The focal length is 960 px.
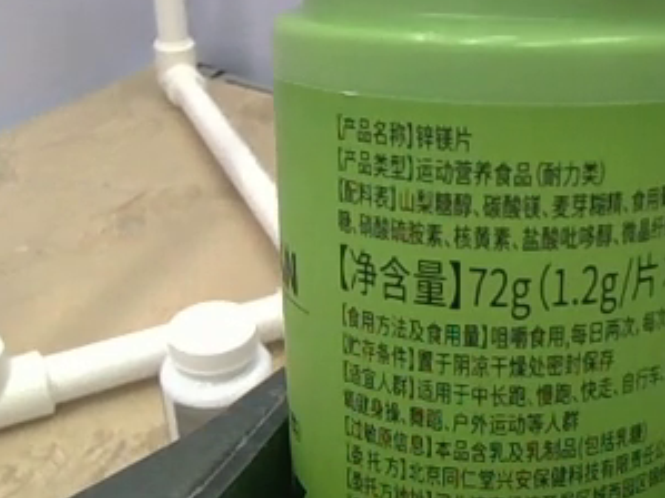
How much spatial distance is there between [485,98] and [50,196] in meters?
0.690

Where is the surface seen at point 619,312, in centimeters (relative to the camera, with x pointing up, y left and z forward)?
(-0.6, -2.6, 8.6)

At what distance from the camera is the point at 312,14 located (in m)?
0.092

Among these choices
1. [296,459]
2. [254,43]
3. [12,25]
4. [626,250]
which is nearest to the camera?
[626,250]

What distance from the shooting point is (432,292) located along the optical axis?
87 millimetres

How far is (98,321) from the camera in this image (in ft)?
2.000

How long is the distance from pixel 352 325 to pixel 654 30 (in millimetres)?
39

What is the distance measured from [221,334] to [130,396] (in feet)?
0.394

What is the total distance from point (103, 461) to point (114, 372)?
0.049m

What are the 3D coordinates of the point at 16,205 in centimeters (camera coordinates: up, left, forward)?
(3.1, 21.1, 72.7)

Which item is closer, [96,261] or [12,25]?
[96,261]

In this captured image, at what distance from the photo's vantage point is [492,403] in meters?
0.088

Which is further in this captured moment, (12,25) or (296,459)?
(12,25)

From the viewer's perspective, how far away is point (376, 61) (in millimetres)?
83

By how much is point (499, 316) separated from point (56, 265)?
1.992 ft

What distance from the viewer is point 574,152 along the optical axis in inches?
3.19

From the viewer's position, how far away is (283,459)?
0.375 ft

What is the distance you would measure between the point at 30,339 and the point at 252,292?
0.126m

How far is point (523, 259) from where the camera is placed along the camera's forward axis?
84 mm

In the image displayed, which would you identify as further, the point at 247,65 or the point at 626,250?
the point at 247,65

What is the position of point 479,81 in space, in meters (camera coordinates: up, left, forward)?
(0.014, -0.012, 0.080)

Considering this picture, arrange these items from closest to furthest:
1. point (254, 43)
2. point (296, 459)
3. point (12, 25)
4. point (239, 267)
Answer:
point (296, 459)
point (239, 267)
point (12, 25)
point (254, 43)

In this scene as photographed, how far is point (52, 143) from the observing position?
80.6 centimetres
